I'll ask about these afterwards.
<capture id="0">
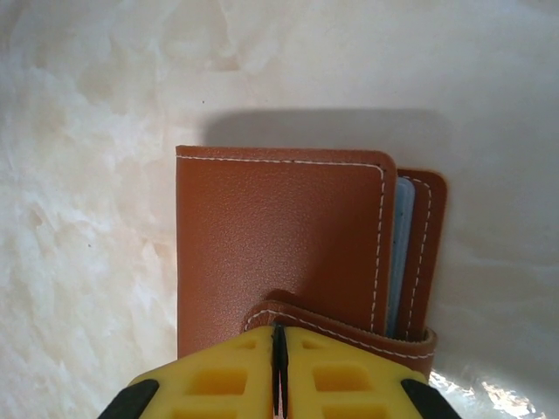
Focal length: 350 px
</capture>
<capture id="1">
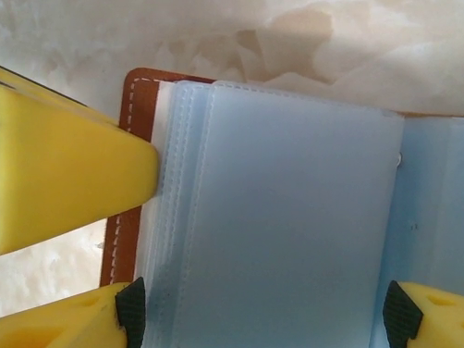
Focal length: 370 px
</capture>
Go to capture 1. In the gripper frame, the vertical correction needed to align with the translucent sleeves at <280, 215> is 0.019 meters up.
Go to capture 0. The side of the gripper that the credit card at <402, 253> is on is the right.
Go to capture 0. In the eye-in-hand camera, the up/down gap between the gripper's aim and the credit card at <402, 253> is 0.027 meters up.
